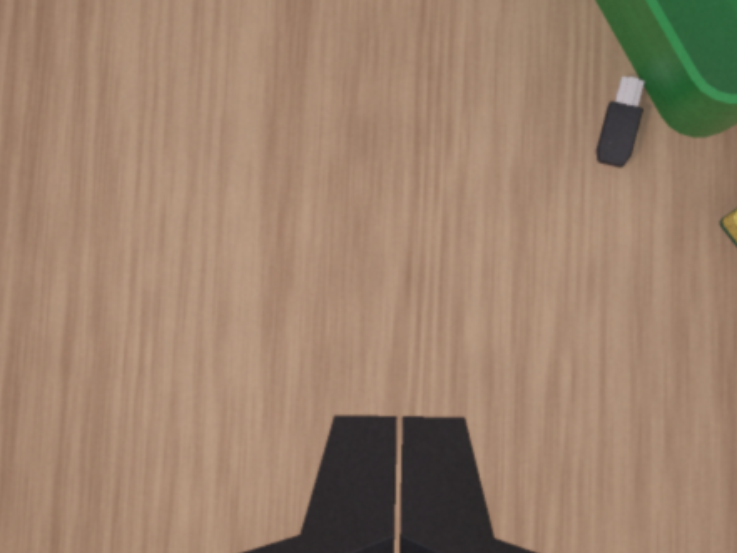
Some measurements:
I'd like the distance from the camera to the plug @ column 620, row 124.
0.382 m

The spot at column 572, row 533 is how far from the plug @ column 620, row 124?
0.218 m

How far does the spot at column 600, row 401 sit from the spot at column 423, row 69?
0.208 m

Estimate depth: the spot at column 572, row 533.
0.391 m

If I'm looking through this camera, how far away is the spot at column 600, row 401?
0.390 m

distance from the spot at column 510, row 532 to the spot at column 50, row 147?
0.349 m

